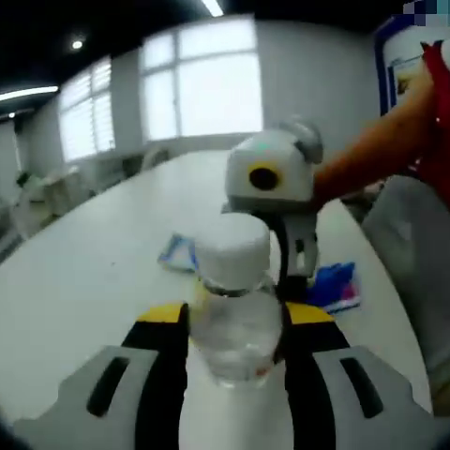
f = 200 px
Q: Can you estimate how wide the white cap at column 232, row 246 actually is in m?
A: around 0.031 meters
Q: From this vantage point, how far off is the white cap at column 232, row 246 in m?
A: around 0.077 meters
